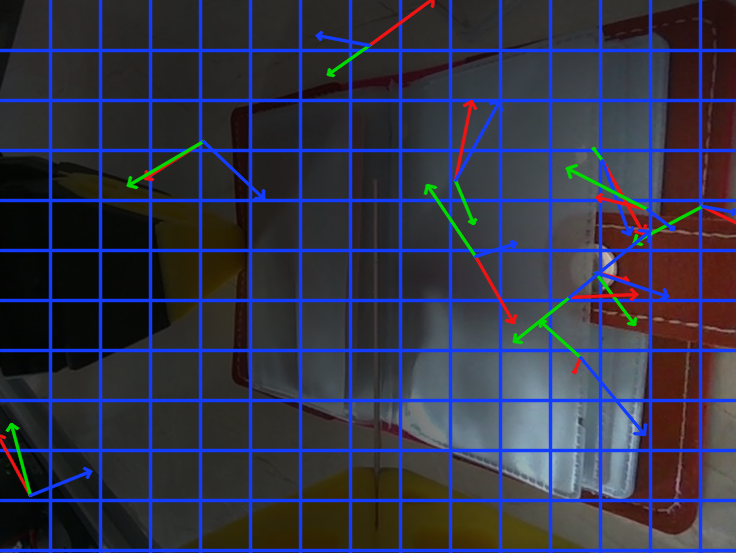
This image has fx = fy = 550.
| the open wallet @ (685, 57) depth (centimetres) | 10.6 |
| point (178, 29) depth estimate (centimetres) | 23.7 |
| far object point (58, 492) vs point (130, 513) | point (58, 492) |
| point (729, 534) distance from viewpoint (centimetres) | 10.6 |
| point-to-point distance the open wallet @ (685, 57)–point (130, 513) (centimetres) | 32.3 |
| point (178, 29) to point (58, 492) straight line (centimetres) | 32.0 |
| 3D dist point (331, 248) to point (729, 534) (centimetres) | 11.6 |
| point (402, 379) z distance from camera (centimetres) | 14.7 |
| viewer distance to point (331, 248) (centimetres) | 16.1 |
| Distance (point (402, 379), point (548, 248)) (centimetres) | 5.4 |
